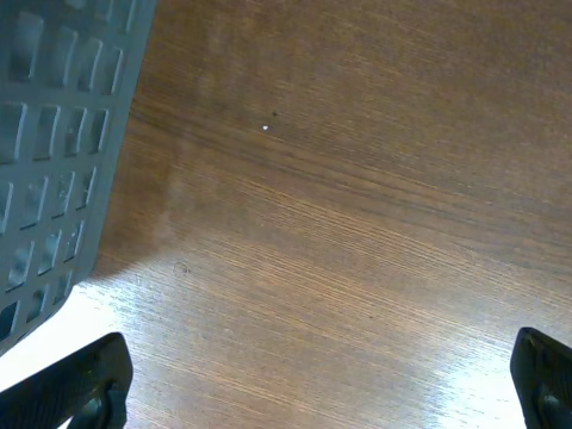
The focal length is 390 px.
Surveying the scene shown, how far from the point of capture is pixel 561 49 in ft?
0.757

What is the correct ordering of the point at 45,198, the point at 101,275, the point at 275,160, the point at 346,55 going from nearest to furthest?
the point at 45,198, the point at 346,55, the point at 275,160, the point at 101,275

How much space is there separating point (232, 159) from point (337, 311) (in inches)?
5.41

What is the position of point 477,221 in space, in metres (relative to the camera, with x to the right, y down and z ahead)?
(0.135, 0.005, 0.259)

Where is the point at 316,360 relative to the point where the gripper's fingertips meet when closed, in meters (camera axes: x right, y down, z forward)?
(0.016, 0.080, 0.207)

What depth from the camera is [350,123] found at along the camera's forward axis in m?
0.265

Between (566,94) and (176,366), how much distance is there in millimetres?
351

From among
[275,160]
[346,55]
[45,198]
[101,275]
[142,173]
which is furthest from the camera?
[101,275]

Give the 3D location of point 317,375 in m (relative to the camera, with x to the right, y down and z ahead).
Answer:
(0.026, 0.128, 0.304)

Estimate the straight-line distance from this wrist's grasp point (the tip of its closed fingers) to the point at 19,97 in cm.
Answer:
16.5

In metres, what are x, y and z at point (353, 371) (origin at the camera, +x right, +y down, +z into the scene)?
(0.053, 0.122, 0.297)

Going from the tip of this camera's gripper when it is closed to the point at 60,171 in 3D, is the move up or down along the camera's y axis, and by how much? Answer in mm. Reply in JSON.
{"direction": "up", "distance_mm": 57}

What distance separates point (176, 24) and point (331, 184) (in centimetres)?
15.4

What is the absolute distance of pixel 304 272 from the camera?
0.290 m

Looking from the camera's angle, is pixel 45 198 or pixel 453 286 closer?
pixel 45 198

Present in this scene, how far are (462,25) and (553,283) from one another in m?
0.189

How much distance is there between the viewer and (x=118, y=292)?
1.056 ft

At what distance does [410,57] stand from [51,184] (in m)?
0.226

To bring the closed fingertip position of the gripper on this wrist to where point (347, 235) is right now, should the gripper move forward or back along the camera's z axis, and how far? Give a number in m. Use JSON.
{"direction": "forward", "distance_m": 0.184}

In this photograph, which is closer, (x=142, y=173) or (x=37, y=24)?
(x=37, y=24)

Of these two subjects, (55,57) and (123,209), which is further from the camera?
(123,209)

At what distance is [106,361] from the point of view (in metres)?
0.092

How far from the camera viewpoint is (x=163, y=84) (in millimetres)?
284

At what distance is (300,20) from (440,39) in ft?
0.306

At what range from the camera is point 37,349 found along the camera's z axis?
346mm

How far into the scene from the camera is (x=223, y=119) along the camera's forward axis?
0.922 feet

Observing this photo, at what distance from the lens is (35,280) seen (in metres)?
0.233
